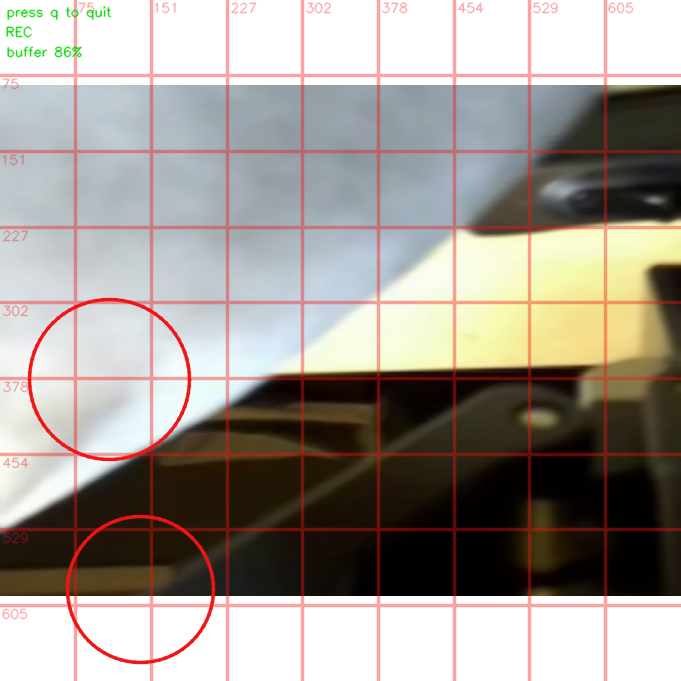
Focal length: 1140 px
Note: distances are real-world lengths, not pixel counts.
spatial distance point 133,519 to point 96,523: 6.9 centimetres
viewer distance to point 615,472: 12.0 centimetres
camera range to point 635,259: 24.6 centimetres
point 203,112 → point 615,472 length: 7.2 centimetres
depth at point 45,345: 7.4 centimetres
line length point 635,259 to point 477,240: 3.7 centimetres
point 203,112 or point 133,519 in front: point 203,112
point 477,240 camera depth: 23.9 centimetres
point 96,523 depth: 230.7 centimetres
